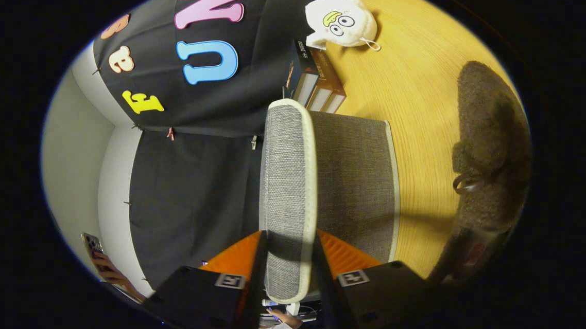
(1) Is the grey fabric box located at (x=354, y=187) at less than 3 inches from the camera? (Y/N)
Solution: N
(2) Looking at this photo, is the wooden table located at (x=418, y=100) or the surface at (x=260, y=140) farther from where the picture was taken?
Solution: The surface at (x=260, y=140)
(3) The surface at (x=333, y=277) vs the surface at (x=248, y=74), which is nearer the lens?
Solution: The surface at (x=333, y=277)
(4) how far the surface at (x=333, y=277) from the grey fabric box located at (x=354, y=187)
Report lengths in inches.
Solution: 5.3 inches
(5) What's the camera's distance to the surface at (x=188, y=73), in inches?
Solution: 24.4 inches
